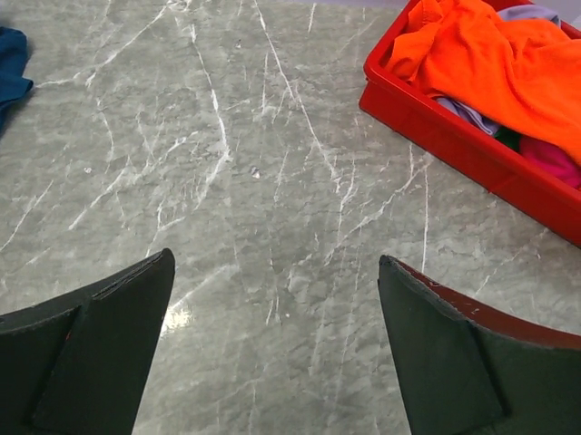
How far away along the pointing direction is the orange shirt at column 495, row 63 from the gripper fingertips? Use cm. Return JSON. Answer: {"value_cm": 32.7}
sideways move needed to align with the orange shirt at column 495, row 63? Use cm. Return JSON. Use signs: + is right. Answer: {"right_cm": 24.4}
